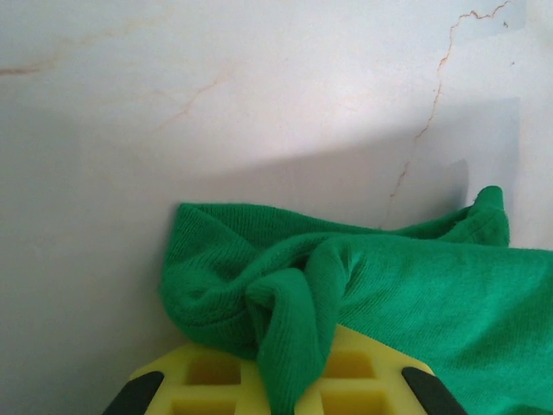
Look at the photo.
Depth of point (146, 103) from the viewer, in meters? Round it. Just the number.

0.07

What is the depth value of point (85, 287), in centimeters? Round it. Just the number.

7

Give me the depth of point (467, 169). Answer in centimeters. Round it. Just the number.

17

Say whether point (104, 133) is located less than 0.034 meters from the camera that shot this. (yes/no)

No

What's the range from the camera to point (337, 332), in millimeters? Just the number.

79

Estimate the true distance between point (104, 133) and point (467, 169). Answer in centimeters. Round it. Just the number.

17

